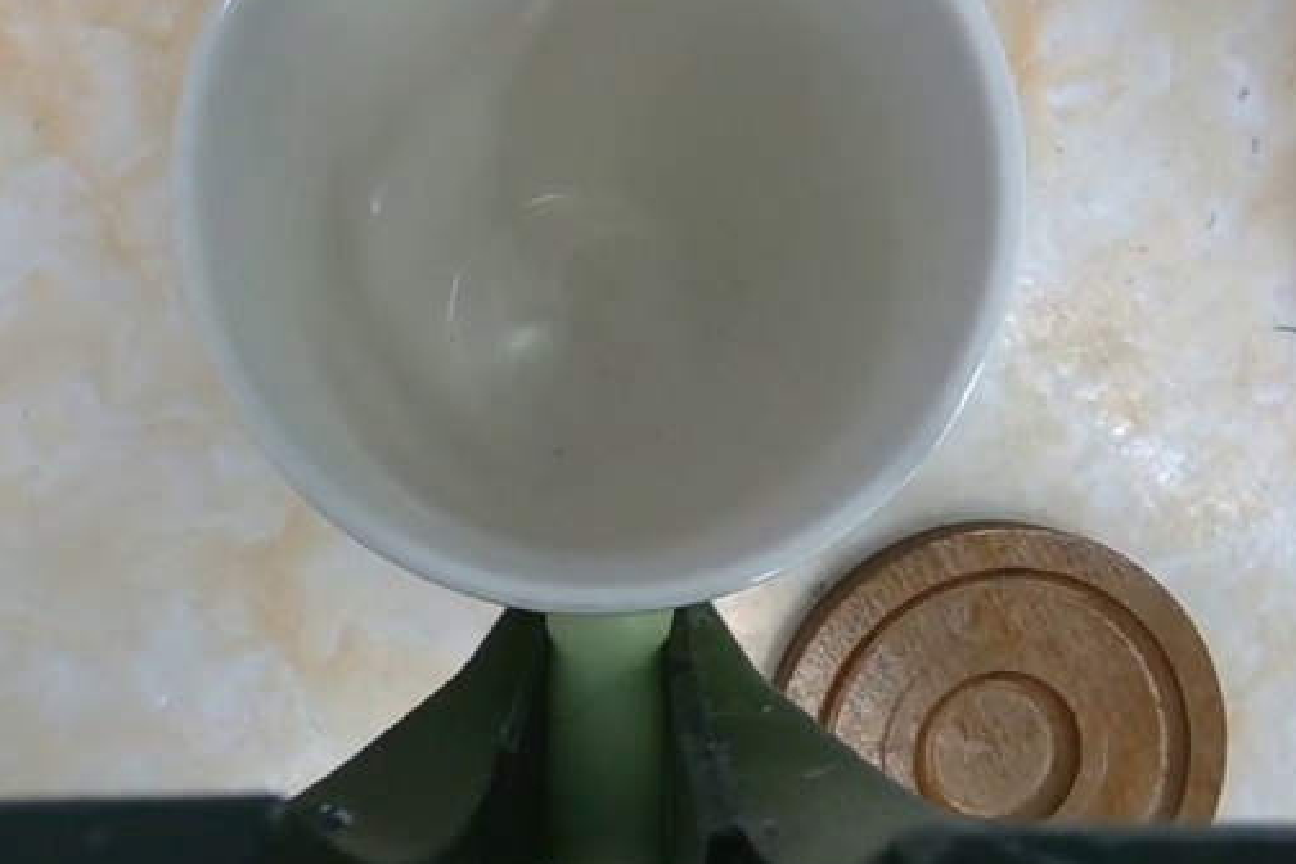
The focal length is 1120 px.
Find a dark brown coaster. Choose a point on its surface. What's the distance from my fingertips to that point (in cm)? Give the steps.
Where the fingertips would meet: pixel (612, 610), depth ≈ 14.9 cm
Dark brown coaster: pixel (999, 664), depth ≈ 25.7 cm
Forward = object depth − fingertip depth = 25.7 − 14.9 = 10.8 cm
Right of the fingertips ≈ 8.9 cm
Down from the fingertips ≈ 2.7 cm
Distance = √(forward² + right² + down²) = √(10.8² + 8.9² + 2.7²) = 14.3 cm
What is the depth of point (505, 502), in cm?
11.9
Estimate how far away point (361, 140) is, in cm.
11.6
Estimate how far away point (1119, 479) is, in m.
0.26
